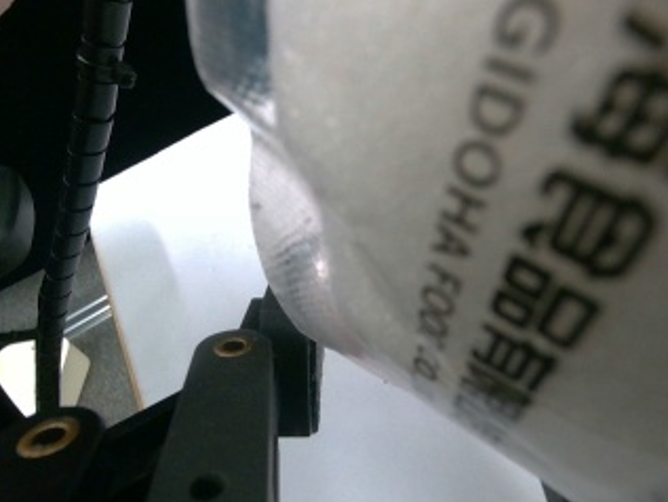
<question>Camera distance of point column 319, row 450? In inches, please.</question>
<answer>About 7.9 in.</answer>
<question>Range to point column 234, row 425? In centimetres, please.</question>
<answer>About 6.6 cm.</answer>
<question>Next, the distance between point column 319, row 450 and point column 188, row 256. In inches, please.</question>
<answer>About 6.0 in.</answer>
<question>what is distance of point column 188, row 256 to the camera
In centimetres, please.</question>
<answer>About 29.4 cm.</answer>
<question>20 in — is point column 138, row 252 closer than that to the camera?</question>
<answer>Yes.</answer>
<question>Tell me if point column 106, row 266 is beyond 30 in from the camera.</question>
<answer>No.</answer>
